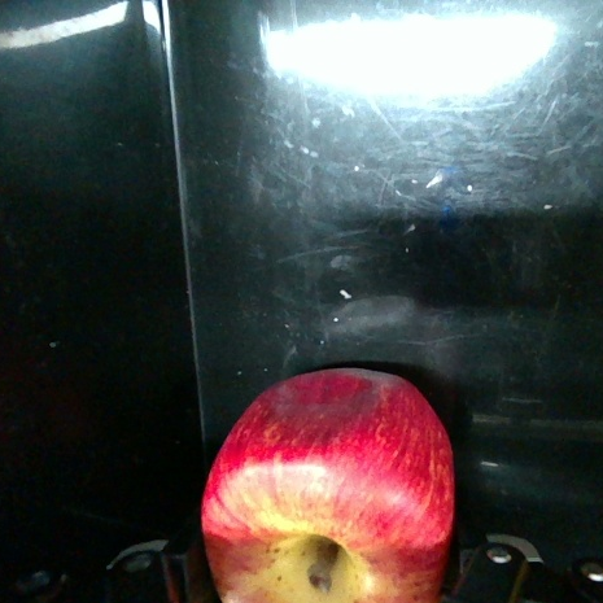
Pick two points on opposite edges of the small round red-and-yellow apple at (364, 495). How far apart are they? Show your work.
Actual span ≈ 6.0 cm
Edges: (204, 495), (454, 495)
Span in pixels = 454 - 204 = 250 px
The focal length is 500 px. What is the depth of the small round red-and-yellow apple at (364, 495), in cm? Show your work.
Distance = focal length * actual span / span in pixels = 500 * 6.0 / 250 = 12.0 cm
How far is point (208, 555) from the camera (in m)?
0.12
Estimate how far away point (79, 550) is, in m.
0.13
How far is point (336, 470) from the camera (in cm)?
11.1
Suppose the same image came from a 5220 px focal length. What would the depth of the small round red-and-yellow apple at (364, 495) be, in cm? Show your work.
Distance = focal length * actual span / span in pixels = 5220 * 6.0 / 250 = 125.3 cm
